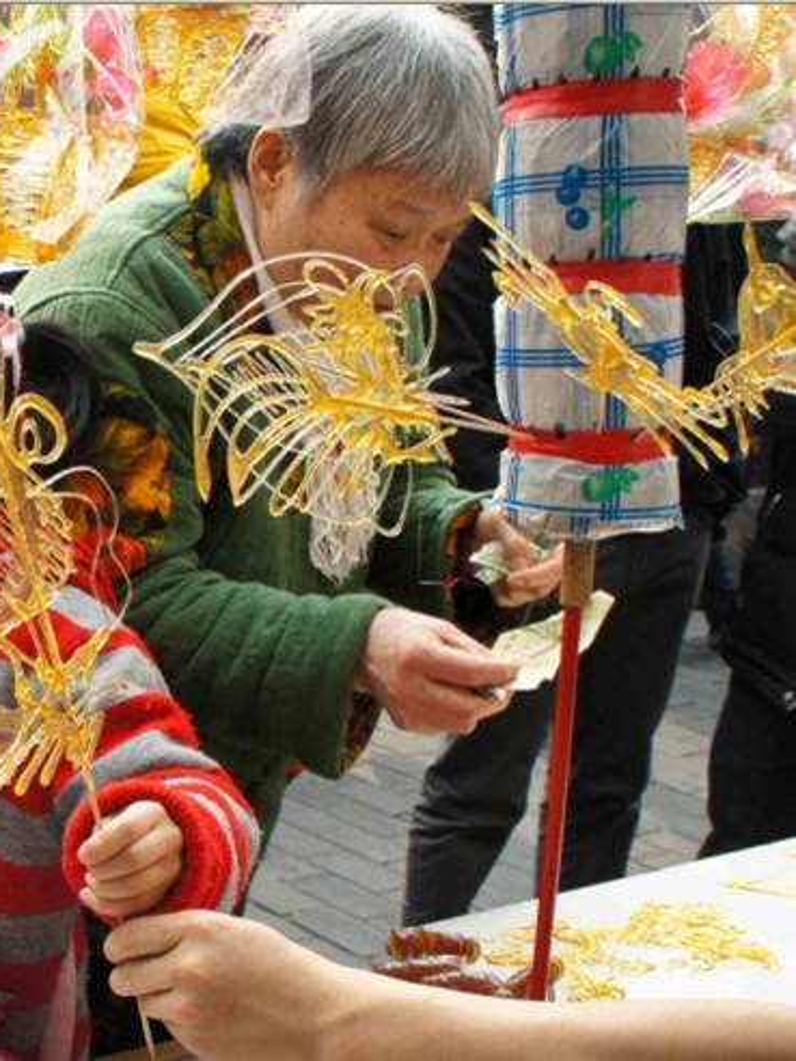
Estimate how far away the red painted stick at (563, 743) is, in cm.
132.0
